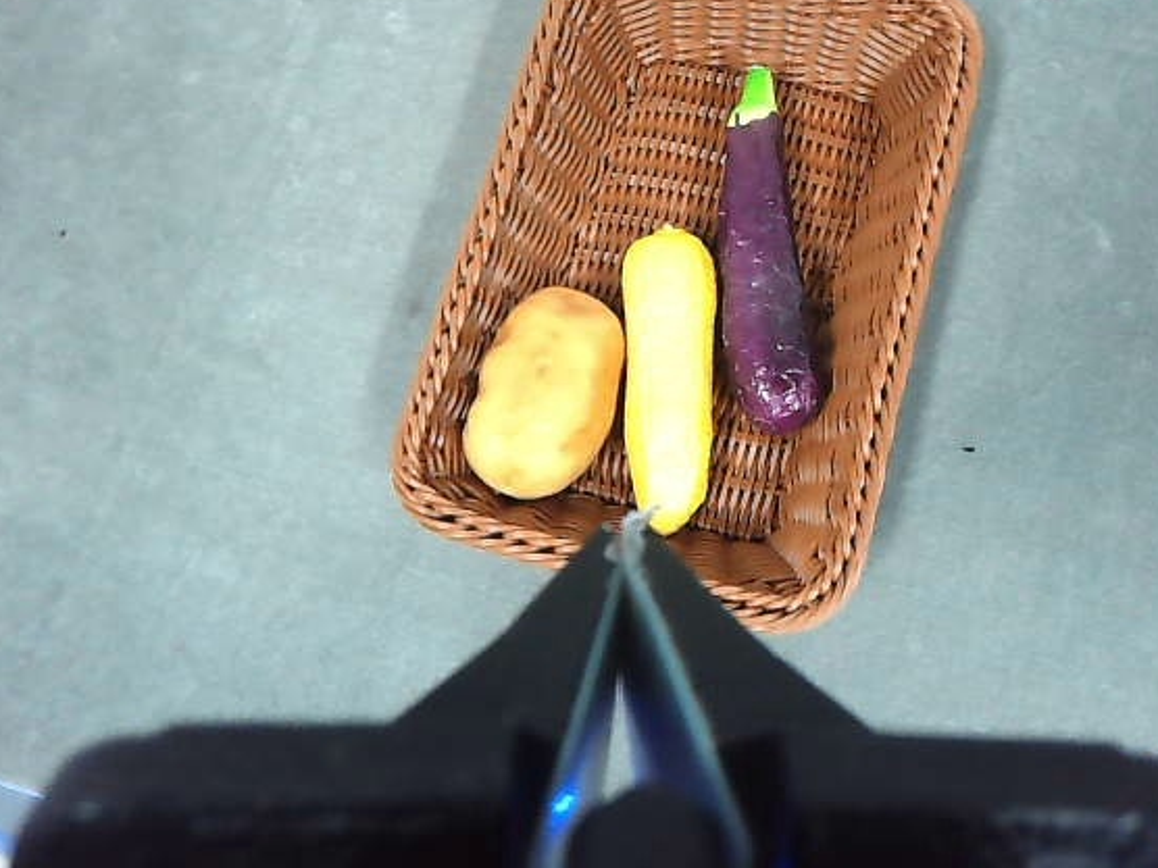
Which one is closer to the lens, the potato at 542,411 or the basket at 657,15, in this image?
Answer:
The potato.
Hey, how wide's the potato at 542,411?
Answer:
~5.8 cm.
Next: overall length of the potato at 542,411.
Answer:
~9.1 cm.
